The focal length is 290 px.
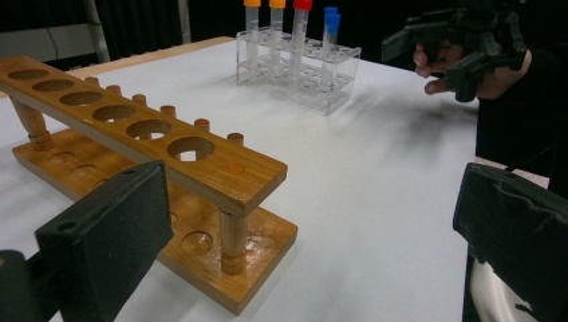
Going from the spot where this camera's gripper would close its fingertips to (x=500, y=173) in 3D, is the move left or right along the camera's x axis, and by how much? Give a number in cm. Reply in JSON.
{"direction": "right", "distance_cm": 4.7}

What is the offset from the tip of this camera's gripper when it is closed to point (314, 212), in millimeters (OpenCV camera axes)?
(15, 34, 122)

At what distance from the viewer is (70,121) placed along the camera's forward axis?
0.525ft

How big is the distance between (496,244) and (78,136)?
12.27 inches

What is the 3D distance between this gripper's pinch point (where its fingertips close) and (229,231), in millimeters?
56

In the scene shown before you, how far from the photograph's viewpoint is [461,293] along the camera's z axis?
0.614 feet

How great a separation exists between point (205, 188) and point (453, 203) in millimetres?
232

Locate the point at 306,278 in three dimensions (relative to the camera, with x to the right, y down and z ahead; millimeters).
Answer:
(14, 75, 186)

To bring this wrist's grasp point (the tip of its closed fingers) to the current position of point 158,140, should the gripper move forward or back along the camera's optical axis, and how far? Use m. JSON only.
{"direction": "forward", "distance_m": 0.031}

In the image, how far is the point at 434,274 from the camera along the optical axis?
197 mm

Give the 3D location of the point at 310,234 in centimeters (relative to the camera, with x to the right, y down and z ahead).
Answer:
(1.9, 5.4, 21.6)

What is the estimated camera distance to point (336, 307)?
6.76 inches

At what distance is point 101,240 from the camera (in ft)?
0.20

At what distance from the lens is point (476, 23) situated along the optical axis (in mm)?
320

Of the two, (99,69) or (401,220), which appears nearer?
(401,220)

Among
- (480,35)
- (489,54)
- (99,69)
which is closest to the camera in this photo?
(489,54)

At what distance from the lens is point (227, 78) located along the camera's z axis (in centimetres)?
45.9

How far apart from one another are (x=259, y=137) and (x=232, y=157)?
18.5 centimetres

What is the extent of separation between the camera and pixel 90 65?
6.712ft

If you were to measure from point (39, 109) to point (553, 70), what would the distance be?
1.835ft

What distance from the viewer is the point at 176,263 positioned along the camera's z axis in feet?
0.56

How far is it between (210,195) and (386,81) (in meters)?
0.47

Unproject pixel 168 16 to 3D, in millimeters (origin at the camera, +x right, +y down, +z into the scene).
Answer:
(-969, -1208, 2416)

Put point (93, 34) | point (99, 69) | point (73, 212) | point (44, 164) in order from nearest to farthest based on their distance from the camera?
point (73, 212) → point (44, 164) → point (99, 69) → point (93, 34)

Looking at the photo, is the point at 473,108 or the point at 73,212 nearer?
the point at 73,212

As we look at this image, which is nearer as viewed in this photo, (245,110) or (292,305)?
(292,305)

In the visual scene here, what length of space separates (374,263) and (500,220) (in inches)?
5.51
